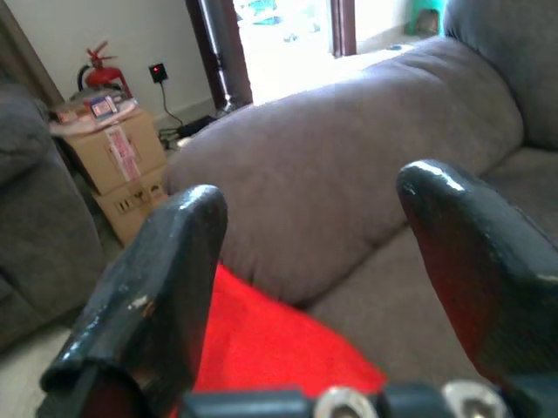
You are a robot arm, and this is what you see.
1. the depth at the red fabric located at column 261, row 340?
A) 336 mm B) 522 mm
A
2. Give me the depth of the point at column 304, row 138.
A) 948 mm B) 436 mm
B
3. Verify: the point at column 331, row 263 has smaller depth from the camera than the point at column 418, row 386.
A) Yes B) No
B
4. How much extra depth does the point at column 93, row 269 have over the point at column 368, row 124?
A) 1458 mm B) 810 mm C) 2625 mm D) 450 mm
D
5. Say which is nearer to the lens: the point at column 319, row 205 or the point at column 31, row 104.
A) the point at column 31, row 104 B) the point at column 319, row 205
B
6. Give me the direct distance from the point at column 304, row 138 to the red fabric located at column 261, row 340.
A) 125 mm B) 238 mm
B
7. Estimate how far the point at column 368, row 124 lies from the point at column 418, row 386 in the physical scene.
A) 1410 mm B) 445 mm C) 960 mm D) 653 mm
B
